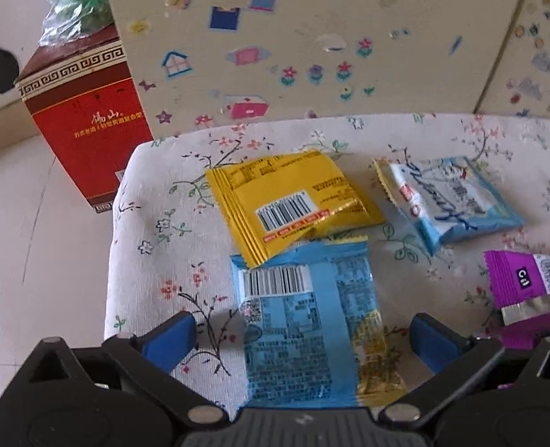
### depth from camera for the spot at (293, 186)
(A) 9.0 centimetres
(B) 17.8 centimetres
B

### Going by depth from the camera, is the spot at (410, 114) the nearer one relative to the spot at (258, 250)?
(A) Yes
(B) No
B

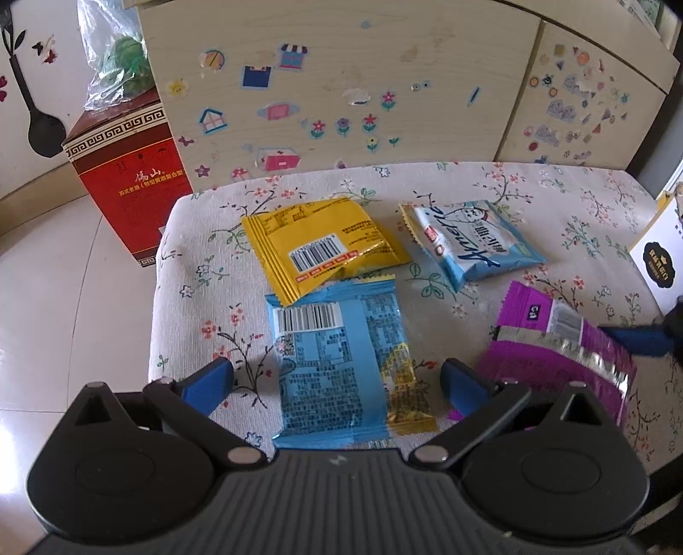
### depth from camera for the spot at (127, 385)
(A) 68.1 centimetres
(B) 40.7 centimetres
B

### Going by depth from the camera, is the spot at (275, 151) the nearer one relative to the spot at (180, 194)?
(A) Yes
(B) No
A

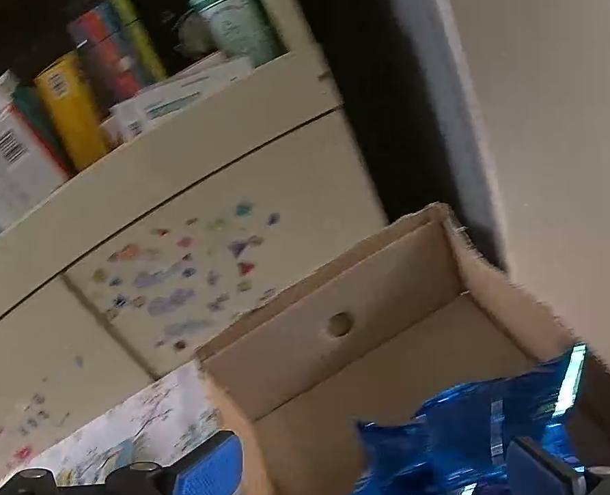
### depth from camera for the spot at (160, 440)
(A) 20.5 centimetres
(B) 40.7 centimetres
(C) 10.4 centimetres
B

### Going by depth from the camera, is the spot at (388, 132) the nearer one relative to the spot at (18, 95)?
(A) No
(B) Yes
A

